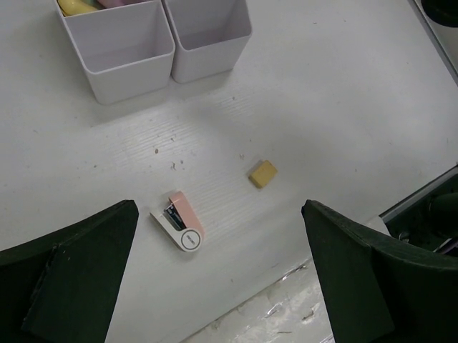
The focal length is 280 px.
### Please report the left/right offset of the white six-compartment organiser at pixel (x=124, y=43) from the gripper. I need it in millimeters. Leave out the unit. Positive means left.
111

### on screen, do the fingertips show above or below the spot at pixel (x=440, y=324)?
above

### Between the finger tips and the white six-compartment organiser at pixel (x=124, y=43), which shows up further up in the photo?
the white six-compartment organiser at pixel (x=124, y=43)

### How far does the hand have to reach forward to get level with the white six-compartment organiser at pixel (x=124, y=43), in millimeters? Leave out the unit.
227

